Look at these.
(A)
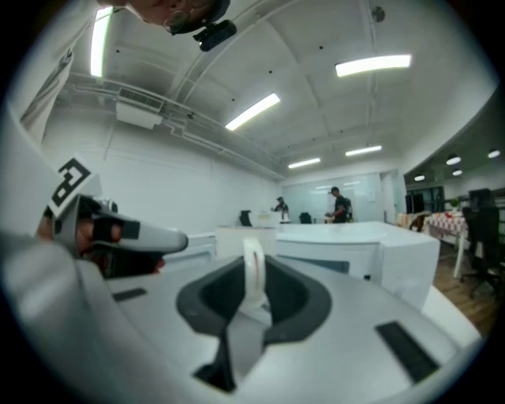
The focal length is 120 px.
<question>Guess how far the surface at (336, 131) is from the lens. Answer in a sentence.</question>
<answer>The surface at (336, 131) has a depth from the camera of 3.36 metres.</answer>
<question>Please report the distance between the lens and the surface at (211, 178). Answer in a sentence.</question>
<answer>Along the camera's viewing axis, the surface at (211, 178) is 3.42 metres out.</answer>
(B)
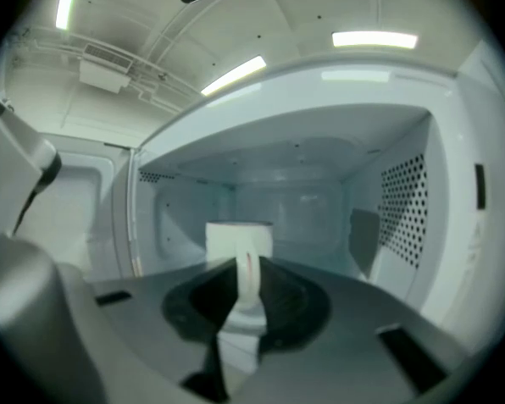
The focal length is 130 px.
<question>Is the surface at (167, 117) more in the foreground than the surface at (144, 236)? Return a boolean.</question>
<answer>False</answer>
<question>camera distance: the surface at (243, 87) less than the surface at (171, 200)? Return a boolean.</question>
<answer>True</answer>
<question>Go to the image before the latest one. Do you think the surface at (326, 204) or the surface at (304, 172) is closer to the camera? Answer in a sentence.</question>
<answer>Of the surface at (326, 204) and the surface at (304, 172), the camera is closer to the surface at (326, 204).</answer>
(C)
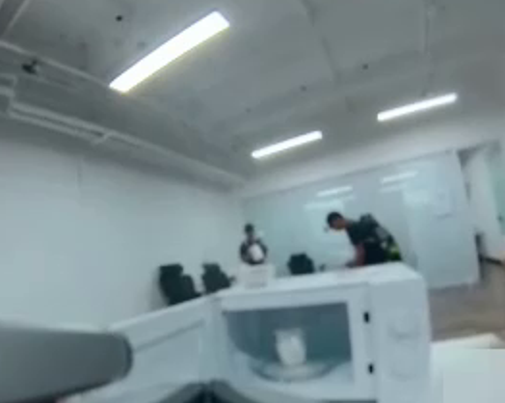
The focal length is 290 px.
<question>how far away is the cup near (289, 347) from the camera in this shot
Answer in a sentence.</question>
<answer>Along the camera's viewing axis, the cup near (289, 347) is 0.63 metres out.</answer>
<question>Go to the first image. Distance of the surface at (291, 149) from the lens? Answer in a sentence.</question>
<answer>The surface at (291, 149) lies at roughly 4.75 metres from the camera.</answer>
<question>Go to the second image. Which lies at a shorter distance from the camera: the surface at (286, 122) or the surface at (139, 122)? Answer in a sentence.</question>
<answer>In the comparison between the surface at (286, 122) and the surface at (139, 122), the closer to the camera is the surface at (286, 122).</answer>
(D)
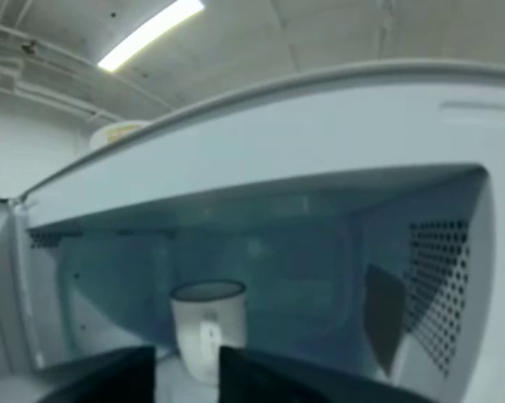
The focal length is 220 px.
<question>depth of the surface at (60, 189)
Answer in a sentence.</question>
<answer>Judging by eye, the surface at (60, 189) is 0.10 metres from the camera.</answer>
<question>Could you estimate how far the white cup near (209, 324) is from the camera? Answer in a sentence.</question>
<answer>The distance between the lens and the white cup near (209, 324) is 0.15 metres.</answer>
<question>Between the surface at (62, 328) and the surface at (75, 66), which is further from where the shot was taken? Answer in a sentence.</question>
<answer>In terms of distance to the camera, between the surface at (75, 66) and the surface at (62, 328) the larger belongs to the surface at (75, 66).</answer>
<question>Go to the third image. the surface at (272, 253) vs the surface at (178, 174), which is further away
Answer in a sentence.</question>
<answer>When the surface at (272, 253) and the surface at (178, 174) are compared by camera distance, the farther is the surface at (272, 253).</answer>
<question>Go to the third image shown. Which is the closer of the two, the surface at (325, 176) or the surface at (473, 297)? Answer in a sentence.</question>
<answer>Between the surface at (325, 176) and the surface at (473, 297), the lens is nearest to the surface at (473, 297).</answer>
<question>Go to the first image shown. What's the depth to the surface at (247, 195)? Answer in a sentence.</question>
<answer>Seen from the camera, the surface at (247, 195) lies at a depth of 4.40 metres.</answer>
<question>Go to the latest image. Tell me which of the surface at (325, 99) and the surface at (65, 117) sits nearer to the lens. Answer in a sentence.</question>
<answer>Of the surface at (325, 99) and the surface at (65, 117), the camera is closer to the surface at (325, 99).</answer>
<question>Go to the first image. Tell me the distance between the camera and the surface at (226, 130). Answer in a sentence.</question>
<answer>The distance from the camera to the surface at (226, 130) is 3.41 metres.</answer>
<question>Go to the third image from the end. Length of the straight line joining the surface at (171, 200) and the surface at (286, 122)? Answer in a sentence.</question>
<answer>Measured in 3D, the distance from the surface at (171, 200) to the surface at (286, 122) is 0.22 metres.</answer>
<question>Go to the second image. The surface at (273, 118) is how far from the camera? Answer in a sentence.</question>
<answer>Looking through the camera, the surface at (273, 118) is about 0.06 metres away.</answer>
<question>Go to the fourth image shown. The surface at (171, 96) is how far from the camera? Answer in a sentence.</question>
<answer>The distance between the camera and the surface at (171, 96) comes out to 4.05 metres.</answer>
